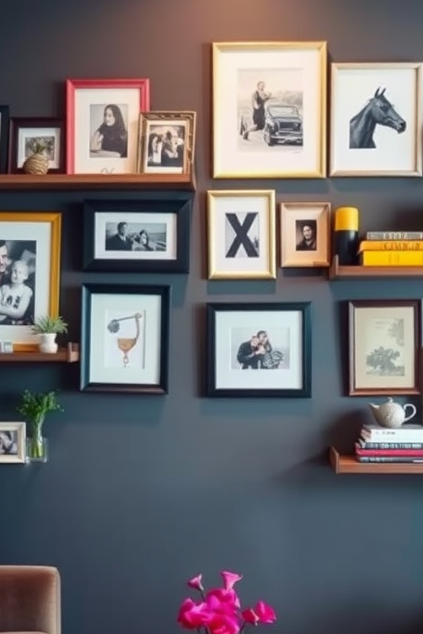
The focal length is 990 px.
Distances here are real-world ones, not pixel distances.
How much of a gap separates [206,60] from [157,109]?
9.8 inches

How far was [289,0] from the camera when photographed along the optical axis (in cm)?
367

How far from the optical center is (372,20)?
12.0ft

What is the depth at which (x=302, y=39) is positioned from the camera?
3.66m

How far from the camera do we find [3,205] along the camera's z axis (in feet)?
12.0

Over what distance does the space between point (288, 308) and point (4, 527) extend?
1328 millimetres

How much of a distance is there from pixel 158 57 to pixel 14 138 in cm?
60

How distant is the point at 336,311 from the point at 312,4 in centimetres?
110

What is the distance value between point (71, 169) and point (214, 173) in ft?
1.68

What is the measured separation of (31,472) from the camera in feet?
11.9

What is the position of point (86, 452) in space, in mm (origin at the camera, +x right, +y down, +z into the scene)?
(-462, 501, 3622)

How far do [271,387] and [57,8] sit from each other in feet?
5.16

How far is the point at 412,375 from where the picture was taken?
357cm

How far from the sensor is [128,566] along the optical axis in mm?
3606

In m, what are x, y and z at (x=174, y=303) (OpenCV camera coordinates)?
(-0.13, -0.05, 3.64)

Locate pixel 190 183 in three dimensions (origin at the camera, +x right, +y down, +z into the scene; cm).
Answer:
(-7, -46, 349)

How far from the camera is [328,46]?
12.0 ft

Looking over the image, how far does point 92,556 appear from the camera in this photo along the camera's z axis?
361cm
